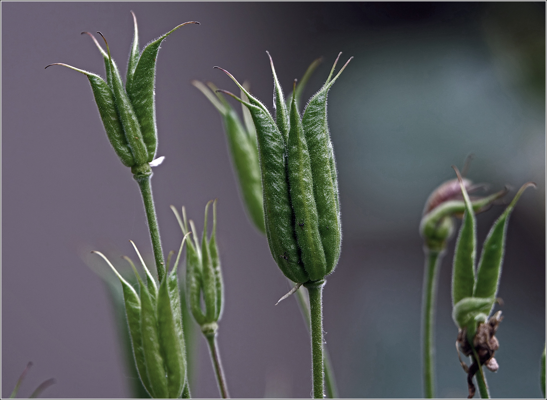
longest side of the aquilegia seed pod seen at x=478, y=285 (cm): 2.9
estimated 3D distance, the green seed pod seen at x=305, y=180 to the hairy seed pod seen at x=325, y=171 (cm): 0.3
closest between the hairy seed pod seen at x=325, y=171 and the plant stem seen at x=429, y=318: hairy seed pod
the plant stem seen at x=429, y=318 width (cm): 0.2
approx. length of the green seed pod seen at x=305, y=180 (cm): 2.6
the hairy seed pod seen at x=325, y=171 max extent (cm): 2.5
